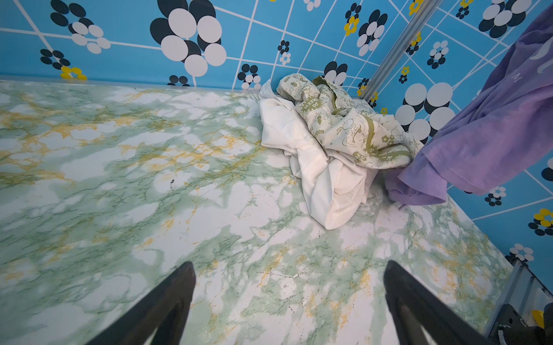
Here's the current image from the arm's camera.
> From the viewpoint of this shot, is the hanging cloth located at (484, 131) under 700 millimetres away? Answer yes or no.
yes
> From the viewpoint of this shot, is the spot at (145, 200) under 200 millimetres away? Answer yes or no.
no
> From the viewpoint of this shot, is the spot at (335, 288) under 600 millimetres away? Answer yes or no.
yes
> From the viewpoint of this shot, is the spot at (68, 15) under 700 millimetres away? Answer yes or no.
yes
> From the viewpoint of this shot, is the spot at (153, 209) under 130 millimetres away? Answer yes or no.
no
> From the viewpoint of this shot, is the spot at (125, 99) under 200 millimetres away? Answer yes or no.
no
